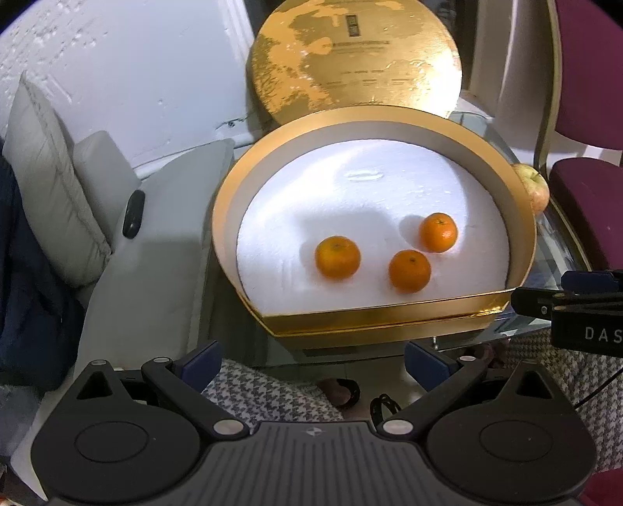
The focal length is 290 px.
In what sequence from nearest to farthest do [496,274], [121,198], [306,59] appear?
[496,274]
[306,59]
[121,198]

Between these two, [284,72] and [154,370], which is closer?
[154,370]

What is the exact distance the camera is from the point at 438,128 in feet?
1.185

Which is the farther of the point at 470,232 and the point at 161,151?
the point at 161,151

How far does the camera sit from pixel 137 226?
1.316ft

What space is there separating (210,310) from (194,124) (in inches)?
15.93

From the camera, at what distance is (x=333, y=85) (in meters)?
0.404

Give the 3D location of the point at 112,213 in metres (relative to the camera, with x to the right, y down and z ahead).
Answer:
(-0.449, -0.129, 0.509)

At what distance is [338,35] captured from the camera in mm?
366

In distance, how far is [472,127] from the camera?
510 millimetres

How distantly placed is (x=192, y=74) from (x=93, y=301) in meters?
0.453

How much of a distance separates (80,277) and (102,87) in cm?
40.0

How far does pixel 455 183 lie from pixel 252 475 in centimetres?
41.2

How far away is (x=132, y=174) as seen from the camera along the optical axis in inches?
22.76

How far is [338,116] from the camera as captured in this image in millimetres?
396

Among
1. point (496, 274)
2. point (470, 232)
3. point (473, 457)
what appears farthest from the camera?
point (470, 232)

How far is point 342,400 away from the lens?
1.772ft

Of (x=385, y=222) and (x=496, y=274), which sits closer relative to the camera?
(x=496, y=274)

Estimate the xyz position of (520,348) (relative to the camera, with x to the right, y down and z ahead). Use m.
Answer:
(0.372, 0.141, 0.420)

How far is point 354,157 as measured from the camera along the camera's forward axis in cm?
41.5

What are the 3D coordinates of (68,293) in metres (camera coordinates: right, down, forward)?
(-0.516, 0.046, 0.433)

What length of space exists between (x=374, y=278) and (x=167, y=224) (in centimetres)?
31.4

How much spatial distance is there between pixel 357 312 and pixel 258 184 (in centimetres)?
26.4
